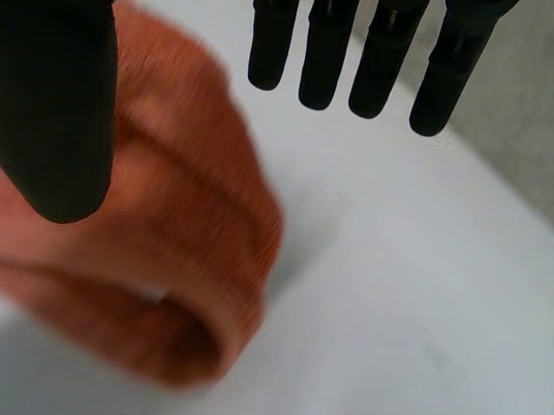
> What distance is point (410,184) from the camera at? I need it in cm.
39.4 centimetres.
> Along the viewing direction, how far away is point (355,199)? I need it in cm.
33.3 centimetres.
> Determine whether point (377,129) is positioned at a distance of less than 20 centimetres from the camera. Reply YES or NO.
NO.
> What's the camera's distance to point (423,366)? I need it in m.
0.266 metres.
